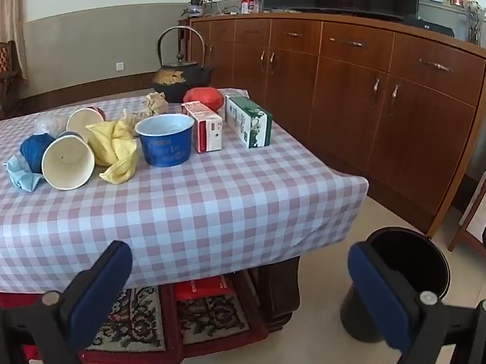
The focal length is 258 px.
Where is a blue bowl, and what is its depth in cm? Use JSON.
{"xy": [164, 144], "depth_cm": 31.9}
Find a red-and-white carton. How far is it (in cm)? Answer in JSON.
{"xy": [204, 129], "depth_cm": 35.8}
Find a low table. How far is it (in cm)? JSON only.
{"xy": [160, 211], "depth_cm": 26.6}
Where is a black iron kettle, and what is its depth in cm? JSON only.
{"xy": [181, 72], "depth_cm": 55.7}
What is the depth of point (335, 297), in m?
0.628
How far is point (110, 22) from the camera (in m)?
2.085
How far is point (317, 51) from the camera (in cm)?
108.8
